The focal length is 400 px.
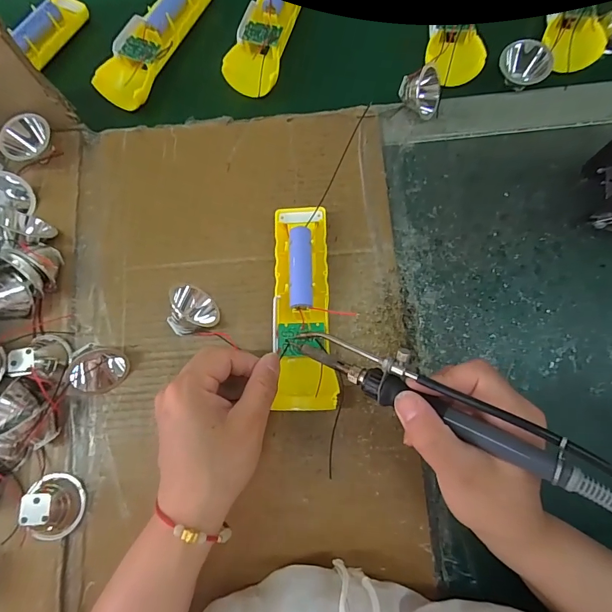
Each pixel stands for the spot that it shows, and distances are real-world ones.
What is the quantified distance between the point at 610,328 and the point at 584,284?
3.9cm

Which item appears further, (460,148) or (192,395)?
(460,148)

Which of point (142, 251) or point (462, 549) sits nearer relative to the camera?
point (462, 549)

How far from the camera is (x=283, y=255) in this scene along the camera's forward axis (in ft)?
1.037

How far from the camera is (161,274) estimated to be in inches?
13.25

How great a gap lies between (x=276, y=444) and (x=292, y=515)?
0.052m

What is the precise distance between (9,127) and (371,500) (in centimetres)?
41.5

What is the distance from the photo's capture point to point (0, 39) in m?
0.274

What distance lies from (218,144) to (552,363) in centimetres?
33.0

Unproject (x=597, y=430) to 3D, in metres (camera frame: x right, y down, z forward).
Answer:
(0.220, 0.094, 0.300)

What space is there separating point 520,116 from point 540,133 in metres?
0.021

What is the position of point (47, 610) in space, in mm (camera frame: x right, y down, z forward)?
(-177, 209, 273)

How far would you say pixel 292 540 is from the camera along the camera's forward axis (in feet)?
0.963

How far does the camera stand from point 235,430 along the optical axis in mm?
237

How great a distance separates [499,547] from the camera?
23.3 centimetres

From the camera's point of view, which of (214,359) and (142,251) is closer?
(214,359)

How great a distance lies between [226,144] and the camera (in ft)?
1.148

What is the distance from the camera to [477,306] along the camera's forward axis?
1.061 ft

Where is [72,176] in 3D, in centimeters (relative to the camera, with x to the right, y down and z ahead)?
(-20.4, -11.3, 34.8)

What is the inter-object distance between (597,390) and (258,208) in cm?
30.6

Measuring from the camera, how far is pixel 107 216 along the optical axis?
0.346 metres

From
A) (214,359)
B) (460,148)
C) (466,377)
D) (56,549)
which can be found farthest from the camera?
(460,148)

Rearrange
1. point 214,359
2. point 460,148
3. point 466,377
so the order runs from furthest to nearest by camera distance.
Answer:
point 460,148, point 214,359, point 466,377
